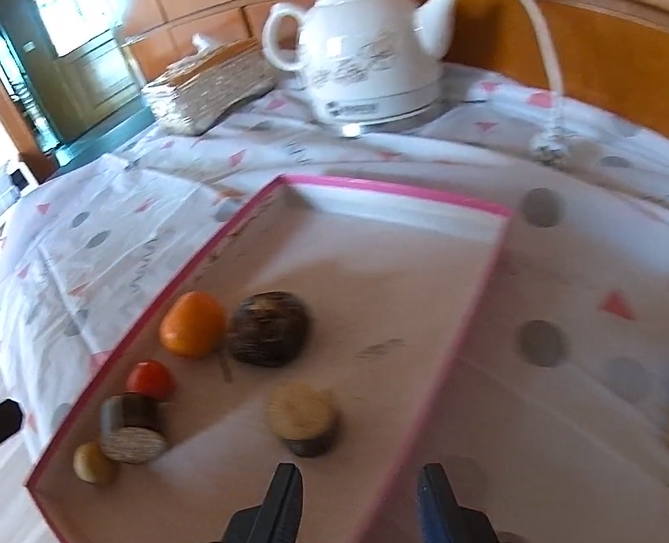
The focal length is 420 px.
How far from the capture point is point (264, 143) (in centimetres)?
45.0

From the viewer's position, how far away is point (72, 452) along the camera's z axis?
0.205m

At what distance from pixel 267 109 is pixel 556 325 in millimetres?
485

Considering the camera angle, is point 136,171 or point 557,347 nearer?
point 557,347

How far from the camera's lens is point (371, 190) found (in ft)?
0.976

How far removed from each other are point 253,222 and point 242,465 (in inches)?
7.40

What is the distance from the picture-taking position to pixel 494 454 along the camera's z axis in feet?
0.552

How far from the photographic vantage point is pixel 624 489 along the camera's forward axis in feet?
0.459

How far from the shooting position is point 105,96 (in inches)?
136.70

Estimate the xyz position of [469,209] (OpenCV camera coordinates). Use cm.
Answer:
(8.6, -4.3, 25.9)

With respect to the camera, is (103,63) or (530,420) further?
(103,63)

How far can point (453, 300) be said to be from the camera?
0.235 m

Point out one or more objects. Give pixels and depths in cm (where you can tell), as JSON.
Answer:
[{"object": "red tomato", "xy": [151, 378], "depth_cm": 21.8}, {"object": "pink-rimmed tray", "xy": [476, 311]}, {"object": "dark round fruit", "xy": [269, 328], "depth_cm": 22.0}]

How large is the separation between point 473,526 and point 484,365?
13.7 centimetres

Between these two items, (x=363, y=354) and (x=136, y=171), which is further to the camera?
(x=136, y=171)

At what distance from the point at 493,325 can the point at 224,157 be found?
37.0 cm

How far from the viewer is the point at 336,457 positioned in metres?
0.183

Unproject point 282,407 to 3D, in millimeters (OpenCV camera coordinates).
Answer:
(-24, 62, 182)
